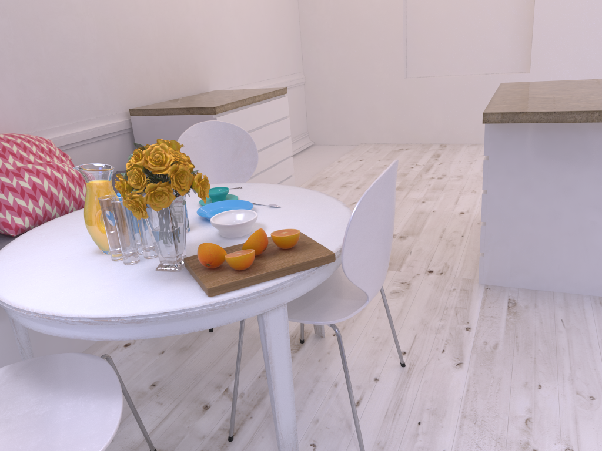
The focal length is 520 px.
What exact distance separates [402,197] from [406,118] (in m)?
2.03

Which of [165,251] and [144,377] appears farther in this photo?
[144,377]

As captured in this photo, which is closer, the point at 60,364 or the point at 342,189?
the point at 60,364

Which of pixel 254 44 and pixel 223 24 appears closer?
pixel 223 24

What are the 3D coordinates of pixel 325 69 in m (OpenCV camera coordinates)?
(0.27, -1.76, 5.85)

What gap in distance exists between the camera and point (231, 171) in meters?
2.64

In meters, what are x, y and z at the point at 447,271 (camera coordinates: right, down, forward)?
(0.76, 0.24, 2.68)

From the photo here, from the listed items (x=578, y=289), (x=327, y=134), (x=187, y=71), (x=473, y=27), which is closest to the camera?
(x=578, y=289)

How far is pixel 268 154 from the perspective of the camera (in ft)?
12.4

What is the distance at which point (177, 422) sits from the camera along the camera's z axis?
5.77ft

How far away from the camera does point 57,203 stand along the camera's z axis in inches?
92.3

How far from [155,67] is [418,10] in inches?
120

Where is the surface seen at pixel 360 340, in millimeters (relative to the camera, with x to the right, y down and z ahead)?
(245, 473, 2144)

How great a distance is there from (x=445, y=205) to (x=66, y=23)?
265cm

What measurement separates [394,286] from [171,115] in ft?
5.72

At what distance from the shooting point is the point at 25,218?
222 centimetres

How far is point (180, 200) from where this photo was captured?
1.36 metres

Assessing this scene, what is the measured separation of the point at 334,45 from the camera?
572 centimetres

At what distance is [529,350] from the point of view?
1991mm

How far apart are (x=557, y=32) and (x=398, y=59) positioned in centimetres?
150

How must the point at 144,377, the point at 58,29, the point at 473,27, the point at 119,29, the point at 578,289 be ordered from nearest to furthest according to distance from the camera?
1. the point at 144,377
2. the point at 578,289
3. the point at 58,29
4. the point at 119,29
5. the point at 473,27

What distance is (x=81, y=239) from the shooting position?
168cm

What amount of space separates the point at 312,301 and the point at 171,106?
85.8 inches
